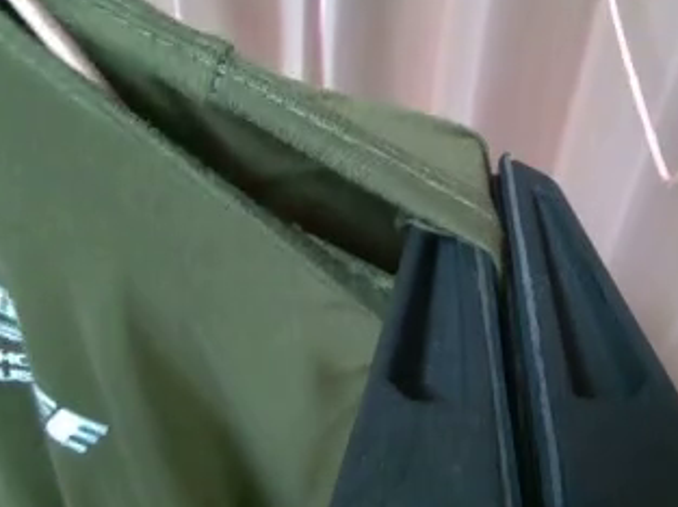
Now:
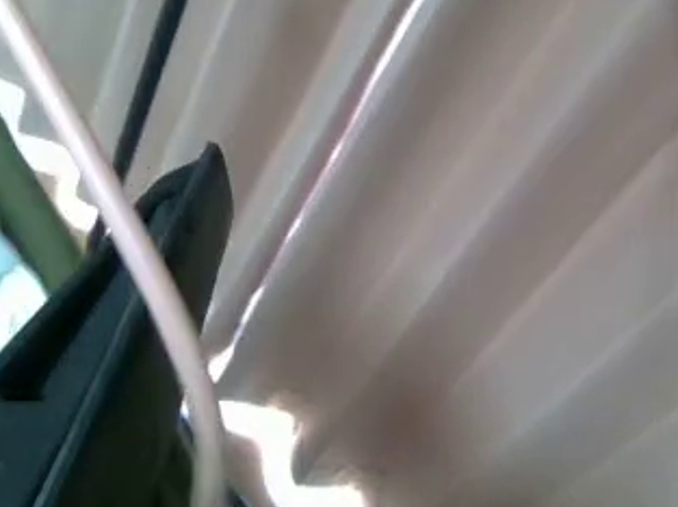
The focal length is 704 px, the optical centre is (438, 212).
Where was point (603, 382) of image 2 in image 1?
[641, 207]
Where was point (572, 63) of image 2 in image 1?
out of view
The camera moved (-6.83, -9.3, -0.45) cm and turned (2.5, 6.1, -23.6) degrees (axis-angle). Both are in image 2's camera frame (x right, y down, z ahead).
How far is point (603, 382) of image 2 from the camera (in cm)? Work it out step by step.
In image 1: (641, 207)
Lens distortion: small
With the camera's turn undone = (641, 207) rotated by (-2.5, -6.1, 23.6) degrees = (544, 302)
Shift in y = 302 - 382 = -80 px
Pixels from centre = 302 - 212 = 90 px
Depth = (focal length * move down - pixels from centre * move ahead) / shift = (704 * (-9.3) - 90 * (-0.45)) / (-80) = (-6547.2 - (-40.5)) / (-80) = -6506.7 / (-80) = 81.3 cm
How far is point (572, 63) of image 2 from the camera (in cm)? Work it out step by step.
In image 1: out of view, so can't triangulate
Depth by eye: about 65.9 cm
